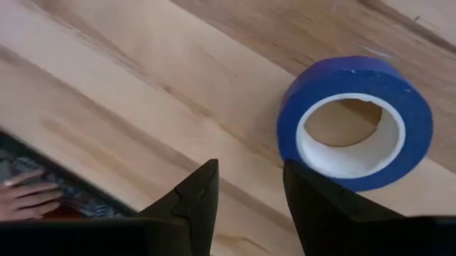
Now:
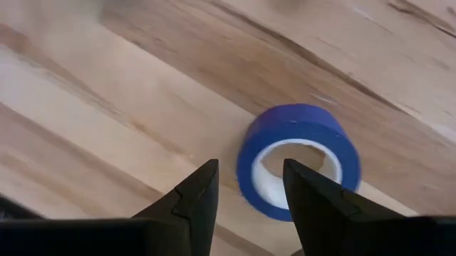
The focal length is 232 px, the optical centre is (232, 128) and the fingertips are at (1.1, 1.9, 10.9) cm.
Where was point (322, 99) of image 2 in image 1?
[374, 53]
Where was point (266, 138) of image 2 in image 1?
[312, 95]
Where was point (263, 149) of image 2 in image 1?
[310, 108]
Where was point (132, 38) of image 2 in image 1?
out of view
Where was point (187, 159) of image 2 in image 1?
[217, 124]
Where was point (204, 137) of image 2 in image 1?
[237, 100]
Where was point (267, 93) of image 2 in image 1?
[309, 47]
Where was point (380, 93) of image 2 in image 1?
[454, 42]
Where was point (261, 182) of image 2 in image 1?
[305, 149]
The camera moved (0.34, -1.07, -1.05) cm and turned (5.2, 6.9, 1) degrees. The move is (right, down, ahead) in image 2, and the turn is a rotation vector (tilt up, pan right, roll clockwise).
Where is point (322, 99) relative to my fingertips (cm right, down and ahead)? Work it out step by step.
Same point in image 1: (374, 53)
Lens distortion: small
Corrected for the turn = (374, 53) rotated by (-5.2, -6.9, -1) degrees = (334, 77)
Disparity in y = 77 - 99 = -22 px
Pixels from centre = 77 - 128 = -51 px
Depth = (focal length * move down - pixels from centre * move ahead) / disparity = (232 * (-1.07) - (-51) * (-1.05)) / (-22) = (-248.24 - 53.55) / (-22) = -301.79 / (-22) = 13.7 cm
Right of the camera = (x - centre x) * depth / focal length = (322 - 232) * 13.7 / 232 = 5.3 cm
Down from the camera = (y - centre y) * depth / focal length = (99 - 128) * 13.7 / 232 = -1.7 cm
Offset = (right, down, depth) - fingertips = (5.3, -1.7, 13.7) - (1.1, 1.9, 10.9) = (4.2, -3.6, 2.8) cm
Would closing now pinch that exact spot? no
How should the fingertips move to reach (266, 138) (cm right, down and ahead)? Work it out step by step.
Same point in image 1: (312, 95)
Lens distortion: small
Corrected for the turn = (312, 95) rotated by (-5.2, -6.9, -1) degrees = (281, 116)
Disparity in y = 116 - 138 = -22 px
Pixels from centre = 116 - 128 = -12 px
Depth = (focal length * move down - pixels from centre * move ahead) / disparity = (232 * (-1.07) - (-12) * (-1.05)) / (-22) = (-248.24 - 12.6) / (-22) = -260.84 / (-22) = 11.9 cm
Right of the camera = (x - centre x) * depth / focal length = (266 - 232) * 11.9 / 232 = 1.7 cm
Down from the camera = (y - centre y) * depth / focal length = (138 - 128) * 11.9 / 232 = 0.5 cm
Offset = (right, down, depth) - fingertips = (1.7, 0.5, 11.9) - (1.1, 1.9, 10.9) = (0.6, -1.4, 1.0) cm
Would closing now pinch that exact spot? maybe
